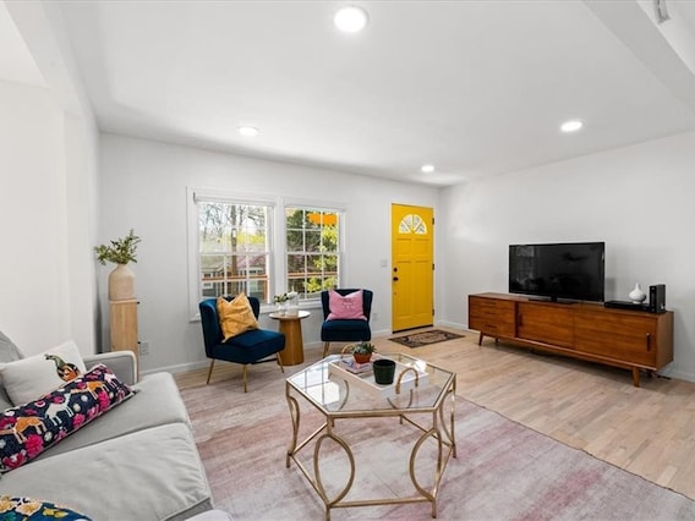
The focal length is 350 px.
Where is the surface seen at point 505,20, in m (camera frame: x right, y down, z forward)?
(0.80, -1.21, 1.73)

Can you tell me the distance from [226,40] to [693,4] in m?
2.35

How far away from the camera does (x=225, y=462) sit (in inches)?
83.6

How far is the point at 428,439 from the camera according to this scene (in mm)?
2270

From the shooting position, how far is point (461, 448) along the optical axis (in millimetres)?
2185

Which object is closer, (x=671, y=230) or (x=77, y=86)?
(x=77, y=86)

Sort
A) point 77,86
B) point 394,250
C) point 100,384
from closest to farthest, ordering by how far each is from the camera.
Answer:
point 100,384 → point 77,86 → point 394,250

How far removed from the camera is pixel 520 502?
1.71m

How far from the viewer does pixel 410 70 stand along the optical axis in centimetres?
222

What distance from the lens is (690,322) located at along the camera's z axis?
127 inches

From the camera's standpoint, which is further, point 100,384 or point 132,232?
point 132,232

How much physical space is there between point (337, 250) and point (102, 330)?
9.07 ft

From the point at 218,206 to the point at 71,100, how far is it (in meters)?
1.79

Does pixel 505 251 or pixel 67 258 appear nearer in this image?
pixel 67 258

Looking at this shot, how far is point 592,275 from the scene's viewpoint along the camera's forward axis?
11.8 feet

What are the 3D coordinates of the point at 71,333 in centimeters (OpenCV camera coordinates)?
(-202, 54, 266)

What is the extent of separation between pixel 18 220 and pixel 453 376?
322 centimetres

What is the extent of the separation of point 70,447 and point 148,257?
2.46 m

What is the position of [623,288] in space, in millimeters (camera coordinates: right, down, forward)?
(3020, 301, 3701)

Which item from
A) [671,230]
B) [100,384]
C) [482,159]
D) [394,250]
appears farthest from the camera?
[394,250]

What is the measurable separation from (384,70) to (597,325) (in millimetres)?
3144

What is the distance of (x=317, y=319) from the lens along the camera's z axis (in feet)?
15.4

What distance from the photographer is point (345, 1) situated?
1.64 metres
